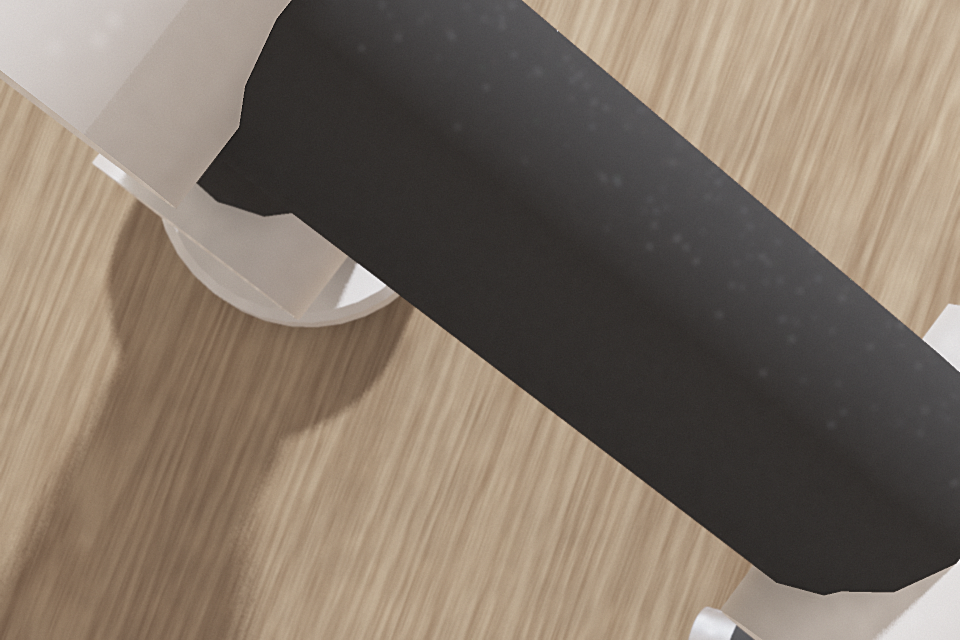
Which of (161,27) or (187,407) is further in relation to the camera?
(187,407)

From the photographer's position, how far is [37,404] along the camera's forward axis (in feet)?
3.357

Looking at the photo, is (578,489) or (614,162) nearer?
(614,162)

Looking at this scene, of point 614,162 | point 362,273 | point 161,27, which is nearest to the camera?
point 161,27

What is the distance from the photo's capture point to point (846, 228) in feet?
3.373

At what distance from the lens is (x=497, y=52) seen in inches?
21.14

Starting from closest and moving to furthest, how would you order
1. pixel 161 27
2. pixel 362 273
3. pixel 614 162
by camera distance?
pixel 161 27 → pixel 614 162 → pixel 362 273

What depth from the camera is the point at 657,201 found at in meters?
0.555

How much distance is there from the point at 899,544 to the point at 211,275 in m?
0.457

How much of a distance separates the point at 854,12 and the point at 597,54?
0.363 ft

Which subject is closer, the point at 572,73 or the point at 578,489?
the point at 572,73

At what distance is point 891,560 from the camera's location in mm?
595

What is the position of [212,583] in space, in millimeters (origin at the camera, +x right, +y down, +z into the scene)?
(-112, 110, 1018)

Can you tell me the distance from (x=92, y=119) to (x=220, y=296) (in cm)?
50.3

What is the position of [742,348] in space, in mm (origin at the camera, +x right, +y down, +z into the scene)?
(61, 7, 566)

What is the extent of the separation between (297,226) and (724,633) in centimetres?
25.1

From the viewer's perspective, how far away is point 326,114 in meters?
0.525

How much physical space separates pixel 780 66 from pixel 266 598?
1.022 feet

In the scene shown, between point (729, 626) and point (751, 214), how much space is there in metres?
0.411

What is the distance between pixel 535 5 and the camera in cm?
103.5

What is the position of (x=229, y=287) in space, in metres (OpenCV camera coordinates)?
(-0.102, -0.013, 0.991)

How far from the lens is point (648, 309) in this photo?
556mm

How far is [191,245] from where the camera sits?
99.3cm
